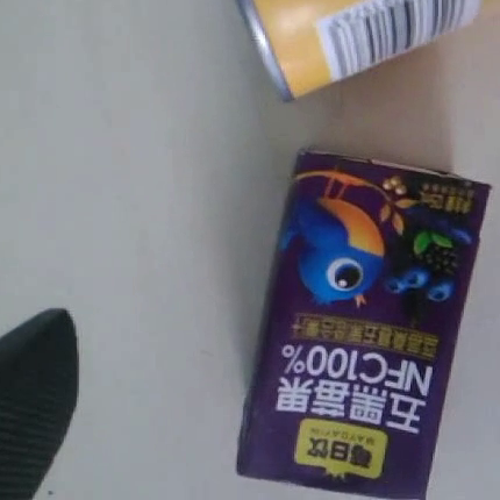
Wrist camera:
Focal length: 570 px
### Specify the displacement of the fingertips to the yellow tube located at column 409, row 1, resolved along the gripper's left-right, up-down and forward-back axes. Round it.
right 2 centimeters / up 7 centimeters / forward 2 centimeters

